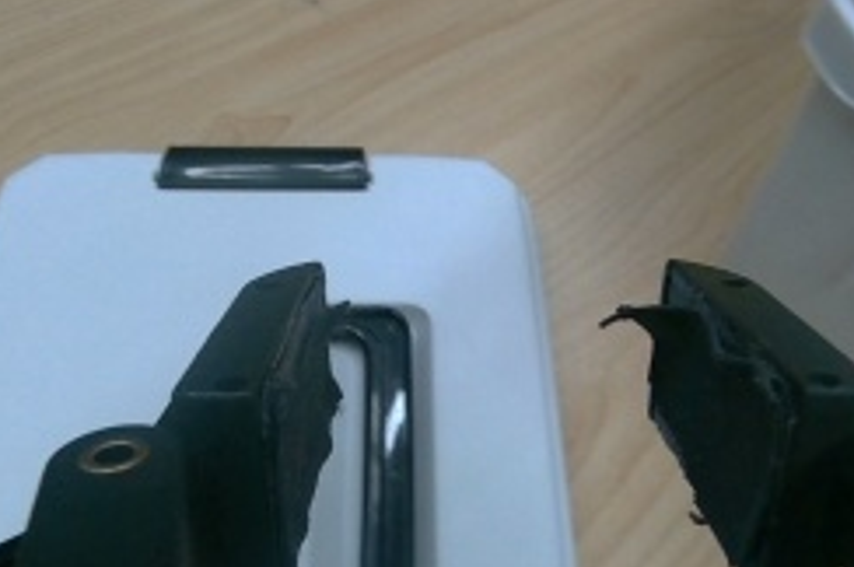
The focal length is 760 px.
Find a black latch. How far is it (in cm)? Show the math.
Location: (260, 169)
Edges: (159, 169), (369, 169)
Apparent size = 369 − 159 = 210 px
Physical size ≈ 6.9 cm
Depth = focal length × physical size ÷ apparent size = 760 × 6.9 ÷ 210 = 25.0 cm
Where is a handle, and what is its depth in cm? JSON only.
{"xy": [390, 449], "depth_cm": 20.6}
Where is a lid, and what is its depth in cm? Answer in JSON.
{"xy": [103, 292], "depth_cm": 22.7}
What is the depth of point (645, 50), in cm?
33.8
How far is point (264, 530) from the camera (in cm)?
8.2
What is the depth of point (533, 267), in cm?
24.4
